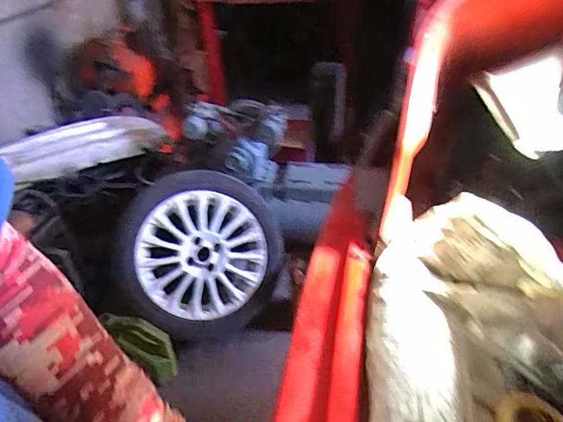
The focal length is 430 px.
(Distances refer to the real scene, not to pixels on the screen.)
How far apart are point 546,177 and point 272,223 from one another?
0.95 m

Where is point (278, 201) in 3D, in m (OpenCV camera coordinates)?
(-0.014, -0.040, 1.759)

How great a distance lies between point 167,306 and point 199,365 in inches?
9.07

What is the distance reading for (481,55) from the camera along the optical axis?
34.54 inches

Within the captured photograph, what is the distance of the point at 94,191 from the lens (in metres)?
1.78

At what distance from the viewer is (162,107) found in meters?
2.45

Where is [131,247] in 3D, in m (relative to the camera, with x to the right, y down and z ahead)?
(-0.526, 0.130, 1.521)

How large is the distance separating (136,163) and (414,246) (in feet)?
4.97

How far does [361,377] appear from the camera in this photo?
48.1cm

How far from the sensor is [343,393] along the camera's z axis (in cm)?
47.2

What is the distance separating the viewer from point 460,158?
2.896ft

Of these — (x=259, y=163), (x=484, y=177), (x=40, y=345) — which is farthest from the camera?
(x=259, y=163)

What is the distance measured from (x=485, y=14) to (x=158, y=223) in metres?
1.15

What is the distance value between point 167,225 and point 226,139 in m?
0.42

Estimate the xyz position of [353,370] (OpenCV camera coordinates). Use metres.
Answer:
(0.082, 0.183, 0.496)

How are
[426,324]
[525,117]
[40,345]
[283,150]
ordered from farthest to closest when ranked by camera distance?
[283,150], [525,117], [426,324], [40,345]

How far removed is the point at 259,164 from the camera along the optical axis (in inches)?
68.75

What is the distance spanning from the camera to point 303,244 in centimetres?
159.2

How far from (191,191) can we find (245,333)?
54.7 cm

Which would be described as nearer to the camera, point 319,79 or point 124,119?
point 124,119

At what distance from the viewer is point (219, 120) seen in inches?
65.74

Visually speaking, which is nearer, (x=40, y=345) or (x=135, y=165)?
(x=40, y=345)

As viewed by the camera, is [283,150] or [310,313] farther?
[283,150]
